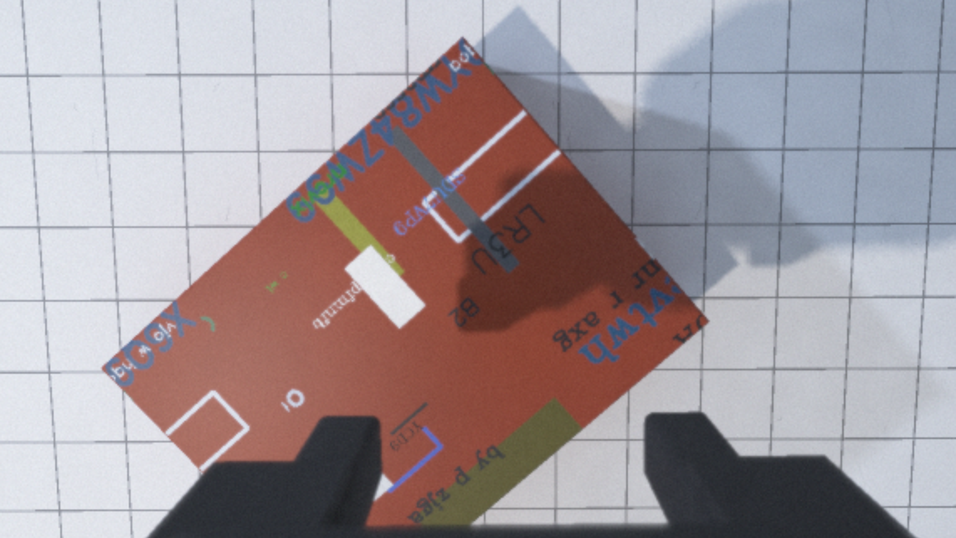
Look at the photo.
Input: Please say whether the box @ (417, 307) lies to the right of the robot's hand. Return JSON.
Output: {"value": false}
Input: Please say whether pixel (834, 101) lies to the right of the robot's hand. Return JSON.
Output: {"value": true}
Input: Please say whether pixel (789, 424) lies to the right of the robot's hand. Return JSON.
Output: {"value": true}
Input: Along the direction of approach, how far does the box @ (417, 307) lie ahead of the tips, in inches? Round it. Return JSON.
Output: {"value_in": 2}
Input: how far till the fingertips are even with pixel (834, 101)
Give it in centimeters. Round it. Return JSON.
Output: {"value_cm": 10}
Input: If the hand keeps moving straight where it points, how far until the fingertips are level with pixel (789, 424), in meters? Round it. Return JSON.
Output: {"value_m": 0.10}
